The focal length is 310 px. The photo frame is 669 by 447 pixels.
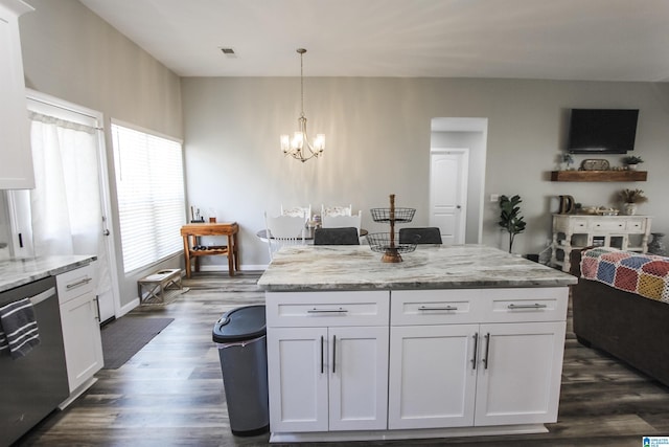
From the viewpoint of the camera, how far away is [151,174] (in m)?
3.93

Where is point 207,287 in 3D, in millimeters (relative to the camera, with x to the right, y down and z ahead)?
(-1714, 860, 4133)

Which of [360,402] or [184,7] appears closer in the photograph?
[360,402]

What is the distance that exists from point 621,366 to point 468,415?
5.37 feet

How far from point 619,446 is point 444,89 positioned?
4.43 m

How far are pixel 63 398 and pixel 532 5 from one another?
15.3 ft

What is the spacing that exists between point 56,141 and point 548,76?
6058 millimetres

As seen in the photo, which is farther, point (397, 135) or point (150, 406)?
point (397, 135)

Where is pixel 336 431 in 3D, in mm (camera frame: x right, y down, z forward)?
(8, 1111, 1637)

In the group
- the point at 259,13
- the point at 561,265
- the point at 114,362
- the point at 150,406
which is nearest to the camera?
the point at 150,406

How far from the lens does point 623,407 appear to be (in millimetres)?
1892

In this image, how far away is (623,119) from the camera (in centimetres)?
466

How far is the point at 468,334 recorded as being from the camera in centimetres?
154

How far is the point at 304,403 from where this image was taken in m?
1.56

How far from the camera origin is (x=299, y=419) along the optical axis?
61.9 inches

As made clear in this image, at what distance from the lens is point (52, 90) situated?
246 centimetres

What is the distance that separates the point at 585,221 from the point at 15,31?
6.31 metres

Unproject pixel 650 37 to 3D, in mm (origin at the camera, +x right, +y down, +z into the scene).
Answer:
(3468, -2041, 3359)

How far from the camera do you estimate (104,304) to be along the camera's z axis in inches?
120

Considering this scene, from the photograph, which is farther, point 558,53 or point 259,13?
point 558,53

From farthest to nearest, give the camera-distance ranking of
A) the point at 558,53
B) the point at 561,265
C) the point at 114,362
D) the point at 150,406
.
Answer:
the point at 561,265 → the point at 558,53 → the point at 114,362 → the point at 150,406

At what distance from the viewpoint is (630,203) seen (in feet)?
15.7

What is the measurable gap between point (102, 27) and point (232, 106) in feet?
5.92
